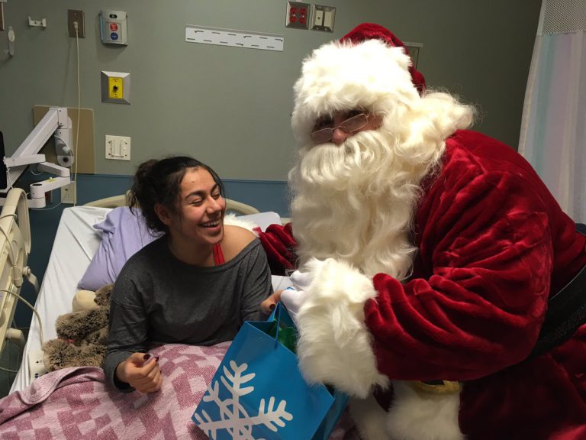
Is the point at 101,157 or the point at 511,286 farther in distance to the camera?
the point at 101,157

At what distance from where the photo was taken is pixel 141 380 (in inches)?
48.2

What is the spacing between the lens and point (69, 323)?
62.0 inches

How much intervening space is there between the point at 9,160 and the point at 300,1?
62.0 inches

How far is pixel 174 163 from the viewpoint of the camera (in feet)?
4.36

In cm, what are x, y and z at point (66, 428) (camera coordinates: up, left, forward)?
(-56, 61, 125)

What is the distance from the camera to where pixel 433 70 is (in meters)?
2.71

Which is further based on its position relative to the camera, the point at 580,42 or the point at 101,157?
the point at 101,157

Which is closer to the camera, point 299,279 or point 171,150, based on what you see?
point 299,279

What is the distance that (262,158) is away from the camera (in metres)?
2.64

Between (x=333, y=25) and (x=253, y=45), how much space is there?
45 cm

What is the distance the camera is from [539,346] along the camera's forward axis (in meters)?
1.00

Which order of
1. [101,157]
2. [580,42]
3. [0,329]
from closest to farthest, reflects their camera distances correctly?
[0,329] → [580,42] → [101,157]

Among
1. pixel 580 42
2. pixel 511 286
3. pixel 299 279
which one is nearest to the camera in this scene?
pixel 511 286

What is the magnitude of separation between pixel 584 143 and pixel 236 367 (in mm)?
1887

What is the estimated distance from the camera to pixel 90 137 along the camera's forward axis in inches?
94.7

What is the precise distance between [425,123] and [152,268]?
86 centimetres

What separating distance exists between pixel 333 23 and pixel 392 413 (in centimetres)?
206

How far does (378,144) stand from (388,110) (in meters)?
0.09

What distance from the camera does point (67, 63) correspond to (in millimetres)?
2285

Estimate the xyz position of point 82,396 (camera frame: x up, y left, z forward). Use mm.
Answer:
(-502, 600, 1331)

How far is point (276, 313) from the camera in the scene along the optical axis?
1184mm

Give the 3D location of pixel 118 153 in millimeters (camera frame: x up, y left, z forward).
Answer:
(352, 920, 2461)
